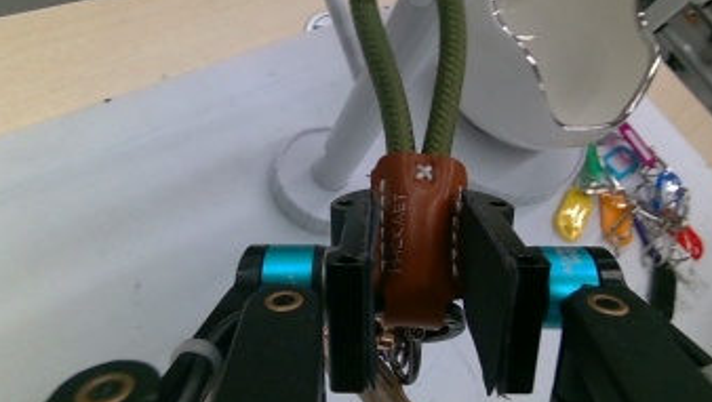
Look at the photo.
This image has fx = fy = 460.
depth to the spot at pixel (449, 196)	9.4 centimeters
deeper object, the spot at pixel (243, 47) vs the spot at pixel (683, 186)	the spot at pixel (683, 186)
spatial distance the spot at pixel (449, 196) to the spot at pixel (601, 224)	27.1 centimeters
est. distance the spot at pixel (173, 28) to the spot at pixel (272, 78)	7.3 centimeters
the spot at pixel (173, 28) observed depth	28.7 centimeters
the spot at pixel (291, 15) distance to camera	32.8 centimeters
